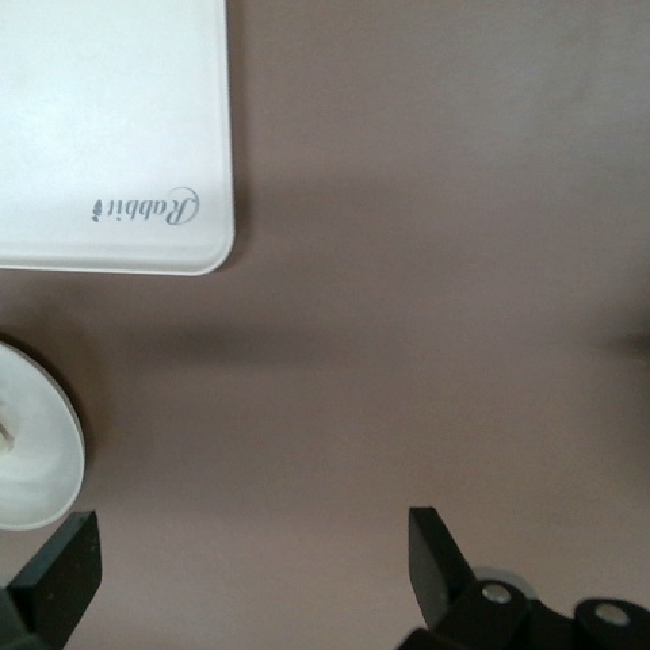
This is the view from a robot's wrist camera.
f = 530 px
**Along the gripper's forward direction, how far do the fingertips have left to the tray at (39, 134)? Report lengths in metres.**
0.245

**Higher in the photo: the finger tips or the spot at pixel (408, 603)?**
the finger tips

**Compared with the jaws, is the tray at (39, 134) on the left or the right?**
left

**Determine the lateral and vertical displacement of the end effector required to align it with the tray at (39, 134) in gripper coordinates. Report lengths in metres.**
left: 0.171, then up: 0.175

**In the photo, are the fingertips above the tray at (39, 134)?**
no

